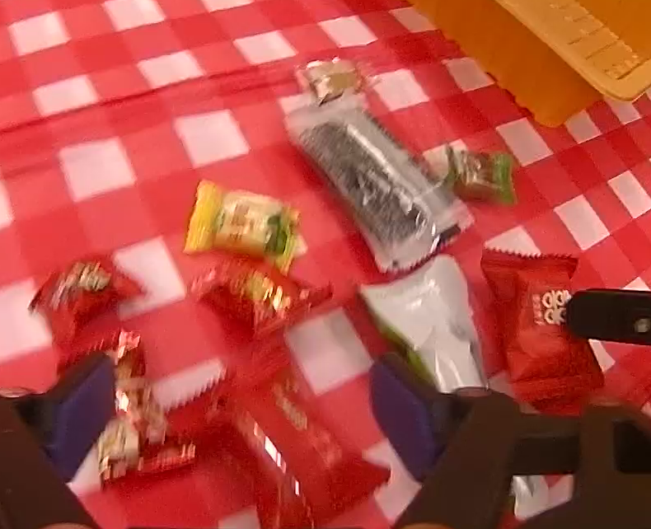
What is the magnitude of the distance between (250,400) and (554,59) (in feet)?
0.76

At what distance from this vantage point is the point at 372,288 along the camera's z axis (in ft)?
0.82

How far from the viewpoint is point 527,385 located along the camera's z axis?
0.24m

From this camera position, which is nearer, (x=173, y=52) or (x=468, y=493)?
(x=468, y=493)

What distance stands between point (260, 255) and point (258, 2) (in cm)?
17.5

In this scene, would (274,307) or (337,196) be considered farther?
(337,196)

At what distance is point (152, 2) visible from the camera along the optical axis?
317 mm

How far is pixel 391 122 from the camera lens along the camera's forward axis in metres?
0.31

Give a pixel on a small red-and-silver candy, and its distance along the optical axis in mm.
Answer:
[132,423], 193 mm

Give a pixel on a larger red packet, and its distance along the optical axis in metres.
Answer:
[303, 447], 0.186 metres

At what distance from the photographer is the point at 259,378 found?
213 mm

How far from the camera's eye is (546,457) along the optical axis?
0.294ft

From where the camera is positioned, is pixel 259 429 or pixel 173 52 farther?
pixel 173 52

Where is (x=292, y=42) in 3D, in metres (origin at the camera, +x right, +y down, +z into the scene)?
(-0.017, -0.123, 0.326)

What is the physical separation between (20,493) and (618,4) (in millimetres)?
495

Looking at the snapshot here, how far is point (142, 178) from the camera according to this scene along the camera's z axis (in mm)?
256

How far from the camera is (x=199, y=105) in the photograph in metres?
0.28

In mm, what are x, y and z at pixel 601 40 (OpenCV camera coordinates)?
(218, -165, 417)

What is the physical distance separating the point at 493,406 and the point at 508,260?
175 mm
